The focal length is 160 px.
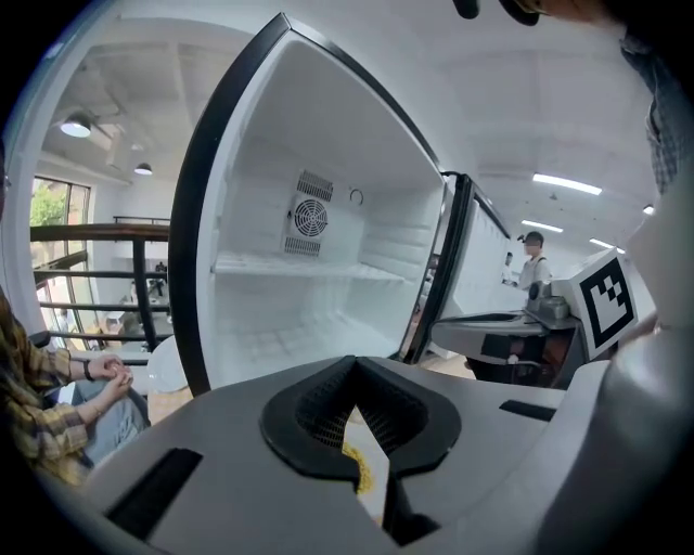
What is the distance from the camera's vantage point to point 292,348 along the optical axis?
0.957 feet

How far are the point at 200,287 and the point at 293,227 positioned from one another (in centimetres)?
26.3

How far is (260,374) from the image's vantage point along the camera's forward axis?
210 millimetres

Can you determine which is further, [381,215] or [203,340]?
[381,215]

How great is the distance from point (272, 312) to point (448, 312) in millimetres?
399

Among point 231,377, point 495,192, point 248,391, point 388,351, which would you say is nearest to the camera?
point 248,391

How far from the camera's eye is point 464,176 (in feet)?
0.926

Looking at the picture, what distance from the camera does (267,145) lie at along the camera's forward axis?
24.5 cm

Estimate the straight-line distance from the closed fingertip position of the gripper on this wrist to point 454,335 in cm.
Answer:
9.2

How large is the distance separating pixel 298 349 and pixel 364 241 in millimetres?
328

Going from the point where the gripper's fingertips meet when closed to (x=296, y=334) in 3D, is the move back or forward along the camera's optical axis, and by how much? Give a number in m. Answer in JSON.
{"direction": "forward", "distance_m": 0.230}

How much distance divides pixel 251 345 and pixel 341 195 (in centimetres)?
38.8

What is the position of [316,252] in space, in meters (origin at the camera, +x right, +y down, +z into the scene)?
(-0.085, -0.055, 0.391)

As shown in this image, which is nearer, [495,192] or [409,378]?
[409,378]

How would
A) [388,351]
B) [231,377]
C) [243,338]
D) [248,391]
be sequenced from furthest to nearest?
[388,351], [243,338], [231,377], [248,391]

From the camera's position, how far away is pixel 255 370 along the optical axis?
8.40 inches

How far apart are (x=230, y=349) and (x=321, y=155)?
1.369 ft

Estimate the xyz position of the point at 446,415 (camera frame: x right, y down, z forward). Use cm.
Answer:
(3.4, 5.1, 4.3)

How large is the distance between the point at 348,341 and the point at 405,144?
409 mm

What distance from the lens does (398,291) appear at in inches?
15.15

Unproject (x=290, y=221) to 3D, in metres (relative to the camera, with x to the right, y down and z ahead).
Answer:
(-0.129, -0.113, 0.327)

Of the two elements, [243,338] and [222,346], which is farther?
[243,338]

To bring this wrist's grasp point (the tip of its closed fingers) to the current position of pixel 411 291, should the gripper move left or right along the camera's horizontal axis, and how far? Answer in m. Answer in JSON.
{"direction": "right", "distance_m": 0.131}

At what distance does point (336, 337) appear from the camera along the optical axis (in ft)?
1.218

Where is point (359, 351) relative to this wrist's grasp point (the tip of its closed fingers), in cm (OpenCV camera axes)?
(1.0, 11.5, 22.8)

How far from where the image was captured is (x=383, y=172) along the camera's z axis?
33.2 centimetres

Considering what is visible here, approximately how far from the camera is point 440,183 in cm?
30.7
